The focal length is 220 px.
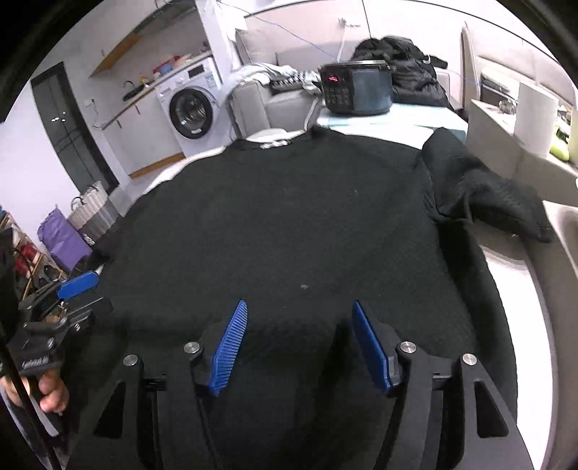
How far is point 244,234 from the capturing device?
24.6 centimetres

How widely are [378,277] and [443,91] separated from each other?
126.7 cm

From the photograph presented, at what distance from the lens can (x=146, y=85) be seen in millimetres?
1459

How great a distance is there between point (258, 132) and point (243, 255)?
1482mm

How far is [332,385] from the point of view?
12.1cm

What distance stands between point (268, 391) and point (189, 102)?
223.3 centimetres

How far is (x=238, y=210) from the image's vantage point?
0.916 feet

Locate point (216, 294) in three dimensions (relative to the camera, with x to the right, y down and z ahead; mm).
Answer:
(-76, 43, 193)

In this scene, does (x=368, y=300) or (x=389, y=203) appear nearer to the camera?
(x=368, y=300)

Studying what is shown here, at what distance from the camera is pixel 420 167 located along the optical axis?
24.7 cm

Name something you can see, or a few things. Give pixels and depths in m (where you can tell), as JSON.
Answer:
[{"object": "white paper roll", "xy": [535, 115]}, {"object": "washing machine", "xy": [190, 108], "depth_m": 1.588}, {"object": "dark cooker", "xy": [356, 92], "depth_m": 0.657}]

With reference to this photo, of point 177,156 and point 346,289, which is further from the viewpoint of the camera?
point 177,156

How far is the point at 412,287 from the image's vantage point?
157 millimetres

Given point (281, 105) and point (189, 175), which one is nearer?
point (189, 175)

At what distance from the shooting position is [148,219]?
0.31 m

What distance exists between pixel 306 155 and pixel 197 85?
5.987ft

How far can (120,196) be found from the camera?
2144 mm

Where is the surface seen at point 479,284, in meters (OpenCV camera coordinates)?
(0.142, 0.029, 0.128)
